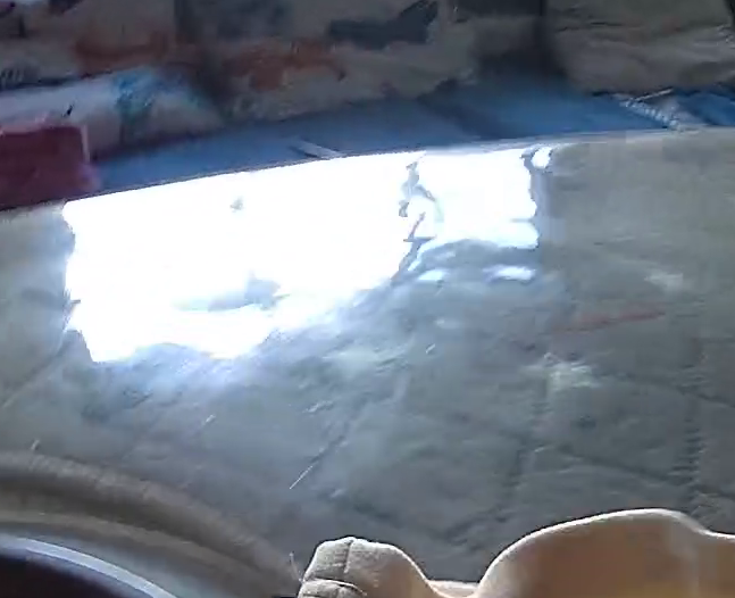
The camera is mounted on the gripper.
Question: Distance between point (53,143) and point (73,74) please
Report lengths in meters.
Answer: 0.323 m

Question: point (526,121) vs point (383,282), which is further away
Answer: point (526,121)

Question: What distance is point (81,351) from the camera at in meters?
Answer: 0.311 m

Question: Depth order question: does point (621,556) come after point (236,458) going away from the camera?
Answer: nope

Question: How much extra distance from the camera does point (73,74) have compared with point (53,143) in meters?
Answer: 0.256 m

Question: Point (383,282) and point (526,121): distance in meters?
Answer: 1.405 m

